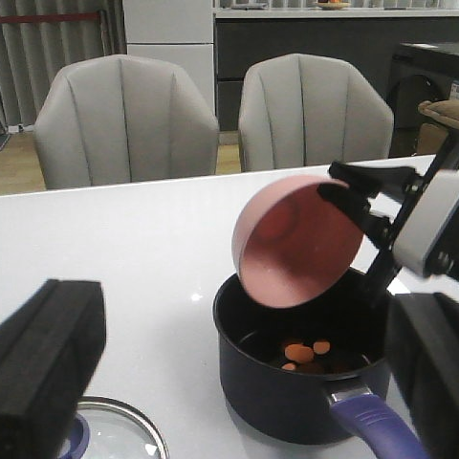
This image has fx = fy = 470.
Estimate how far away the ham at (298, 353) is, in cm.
47.0
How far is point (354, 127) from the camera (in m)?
1.425
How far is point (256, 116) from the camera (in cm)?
132.2
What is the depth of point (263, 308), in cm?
50.6
